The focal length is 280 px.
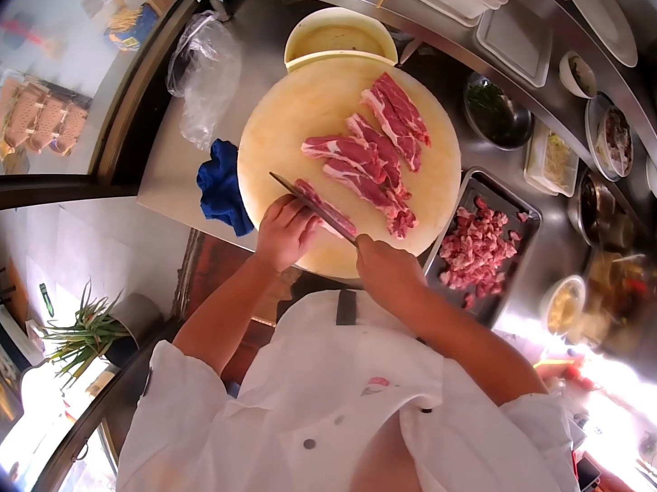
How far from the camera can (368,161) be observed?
514mm

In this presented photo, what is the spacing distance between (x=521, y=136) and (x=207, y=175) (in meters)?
0.775

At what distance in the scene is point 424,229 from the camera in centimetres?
56.3

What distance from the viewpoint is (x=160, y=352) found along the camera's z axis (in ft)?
0.955

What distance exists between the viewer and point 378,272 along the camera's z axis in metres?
0.393

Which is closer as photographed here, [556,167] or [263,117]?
[263,117]

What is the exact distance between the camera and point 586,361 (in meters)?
1.922

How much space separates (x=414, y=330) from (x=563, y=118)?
0.529m

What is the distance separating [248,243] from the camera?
0.601 metres

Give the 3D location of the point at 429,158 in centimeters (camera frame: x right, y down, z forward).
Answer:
(21.1, -18.5, 53.6)

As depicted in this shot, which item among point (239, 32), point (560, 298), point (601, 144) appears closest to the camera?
point (601, 144)

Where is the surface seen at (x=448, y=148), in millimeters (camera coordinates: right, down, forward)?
(257, -214, 533)

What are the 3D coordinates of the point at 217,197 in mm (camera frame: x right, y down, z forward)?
(-241, -101, 557)

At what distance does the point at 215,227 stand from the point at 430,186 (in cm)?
47.9

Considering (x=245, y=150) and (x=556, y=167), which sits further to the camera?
(x=556, y=167)

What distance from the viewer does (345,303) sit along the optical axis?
482 mm

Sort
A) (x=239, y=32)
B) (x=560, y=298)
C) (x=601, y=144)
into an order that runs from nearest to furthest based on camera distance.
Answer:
(x=601, y=144) → (x=239, y=32) → (x=560, y=298)

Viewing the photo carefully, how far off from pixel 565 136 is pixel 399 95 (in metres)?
0.399

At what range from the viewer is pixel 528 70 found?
352 mm

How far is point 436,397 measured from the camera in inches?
9.76

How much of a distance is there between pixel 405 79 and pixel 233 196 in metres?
0.444

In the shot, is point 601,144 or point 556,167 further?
point 556,167

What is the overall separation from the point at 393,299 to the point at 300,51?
1.901 feet
